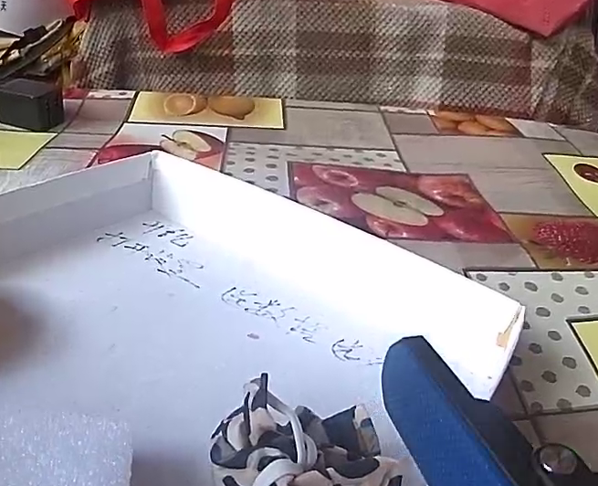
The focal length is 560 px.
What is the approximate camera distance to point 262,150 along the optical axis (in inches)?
19.39

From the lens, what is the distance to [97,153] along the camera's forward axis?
450mm

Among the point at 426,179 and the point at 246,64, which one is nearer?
the point at 426,179

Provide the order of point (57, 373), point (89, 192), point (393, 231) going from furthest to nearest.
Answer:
point (393, 231) > point (89, 192) > point (57, 373)

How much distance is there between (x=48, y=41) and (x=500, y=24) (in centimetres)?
65.8

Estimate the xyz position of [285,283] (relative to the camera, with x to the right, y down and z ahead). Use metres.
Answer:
(-0.007, 0.022, 0.311)

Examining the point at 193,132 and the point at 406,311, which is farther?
the point at 193,132

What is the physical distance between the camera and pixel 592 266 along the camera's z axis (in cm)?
36.5

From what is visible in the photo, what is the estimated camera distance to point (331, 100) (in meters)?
0.73

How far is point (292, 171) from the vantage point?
46.0 cm

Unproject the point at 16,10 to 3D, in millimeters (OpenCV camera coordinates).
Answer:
(-428, -363, 742)

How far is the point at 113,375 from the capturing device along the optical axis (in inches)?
9.05

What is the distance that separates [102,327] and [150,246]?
81mm

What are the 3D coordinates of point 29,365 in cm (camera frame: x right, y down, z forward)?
(-11.5, 5.7, 22.3)

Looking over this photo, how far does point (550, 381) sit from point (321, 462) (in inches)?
6.31

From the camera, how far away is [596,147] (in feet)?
1.90

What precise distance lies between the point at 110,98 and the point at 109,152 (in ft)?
0.47

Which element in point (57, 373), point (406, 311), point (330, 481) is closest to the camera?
point (330, 481)

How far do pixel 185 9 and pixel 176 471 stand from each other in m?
0.62

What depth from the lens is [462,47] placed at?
2.239 ft

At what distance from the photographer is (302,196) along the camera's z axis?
1.376ft

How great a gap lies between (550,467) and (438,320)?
0.620 ft

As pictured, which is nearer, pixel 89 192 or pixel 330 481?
pixel 330 481
